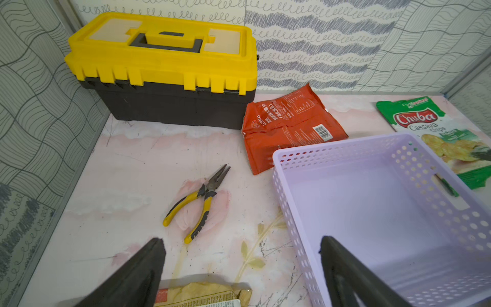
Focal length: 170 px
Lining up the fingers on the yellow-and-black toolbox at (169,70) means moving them 13 centimeters left and 7 centimeters up.
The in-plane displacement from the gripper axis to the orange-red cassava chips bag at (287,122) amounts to 12 centimeters right and 6 centimeters down.
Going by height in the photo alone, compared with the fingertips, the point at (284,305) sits lower.
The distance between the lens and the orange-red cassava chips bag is 46 centimeters.
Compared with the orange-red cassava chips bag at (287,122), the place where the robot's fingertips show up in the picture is lower.
